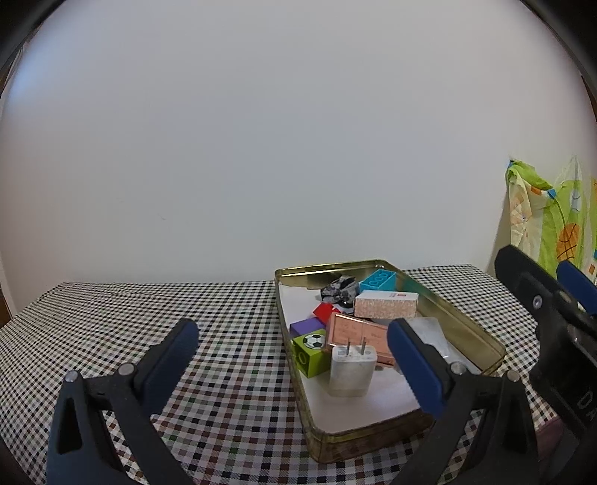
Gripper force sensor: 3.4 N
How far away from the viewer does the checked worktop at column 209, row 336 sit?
around 27.1 cm
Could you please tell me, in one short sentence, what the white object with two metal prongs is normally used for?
It is normally plugged into a wall socket to charge or power a device.
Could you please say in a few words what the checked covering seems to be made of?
Woven fabric
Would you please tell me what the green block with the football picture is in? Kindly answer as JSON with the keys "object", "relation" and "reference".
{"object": "green block with football picture", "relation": "in", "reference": "gold-edged tray"}
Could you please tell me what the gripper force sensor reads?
3.4 N
